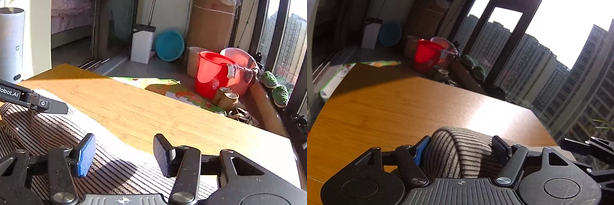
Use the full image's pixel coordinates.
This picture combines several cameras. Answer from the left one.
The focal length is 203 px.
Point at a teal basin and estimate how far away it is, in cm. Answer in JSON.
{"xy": [169, 46], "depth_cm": 229.3}
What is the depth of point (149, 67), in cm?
208.4
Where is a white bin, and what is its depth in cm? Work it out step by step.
Location: (142, 43)
Edges: (131, 41), (152, 45)
Size in pixels = sqrt((152 - 131)**2 + (45 - 41)**2) = 21 px
Actual size ~ 21.6 cm
Distance = focal length * actual size / size in pixels = 203 * 21.6 / 21 = 208.8 cm
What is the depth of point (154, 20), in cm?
239.1
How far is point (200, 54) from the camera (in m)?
1.604
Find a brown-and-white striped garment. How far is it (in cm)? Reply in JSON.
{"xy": [57, 130], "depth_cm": 21.0}
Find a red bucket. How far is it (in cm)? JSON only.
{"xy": [211, 76], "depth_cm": 151.7}
